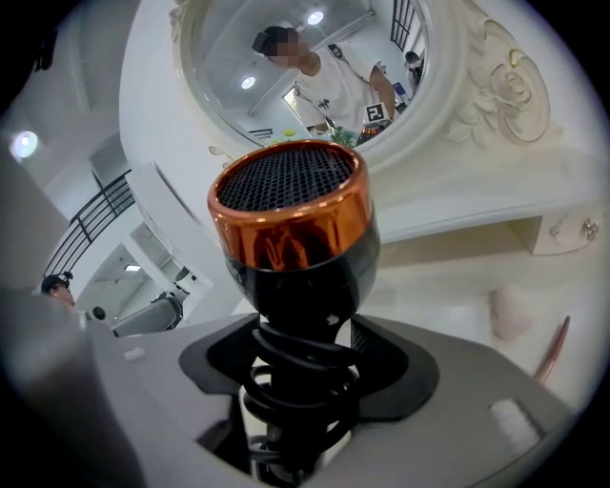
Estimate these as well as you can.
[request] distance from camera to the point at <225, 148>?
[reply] Roughly 285 mm.
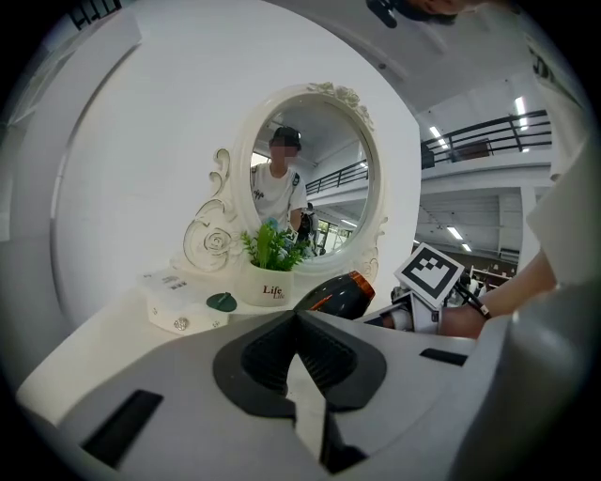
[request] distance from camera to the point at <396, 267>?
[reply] Roughly 617 mm.
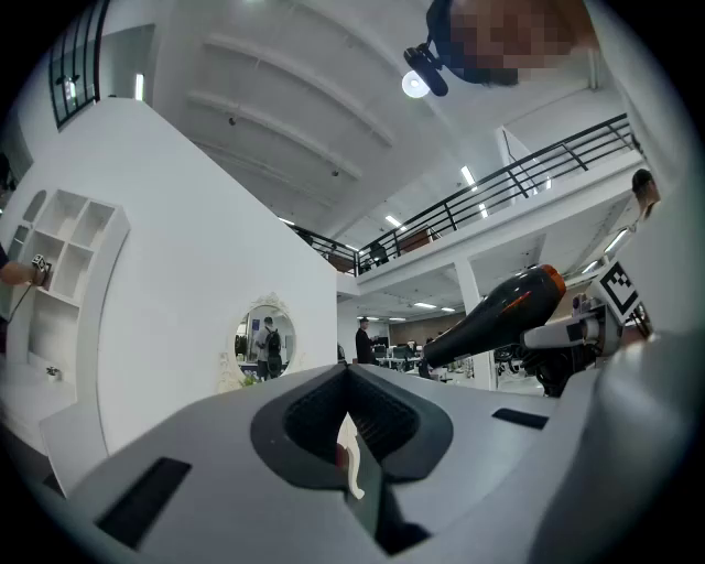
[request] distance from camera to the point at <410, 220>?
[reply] Roughly 3662 mm.
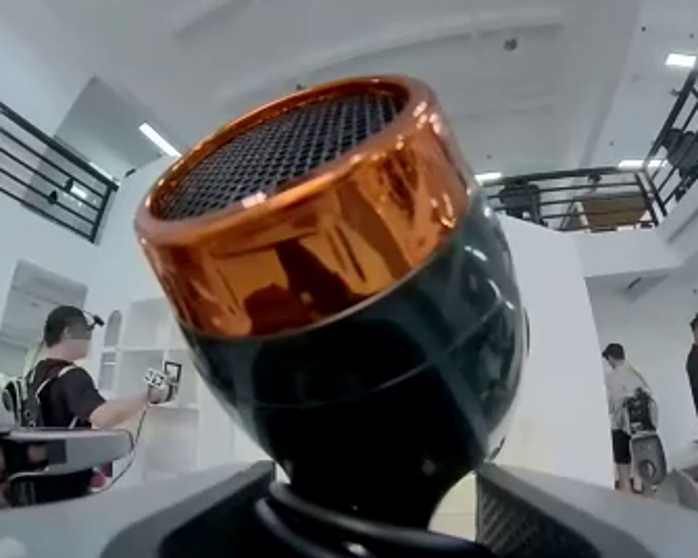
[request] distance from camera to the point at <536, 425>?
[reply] Roughly 1082 mm.
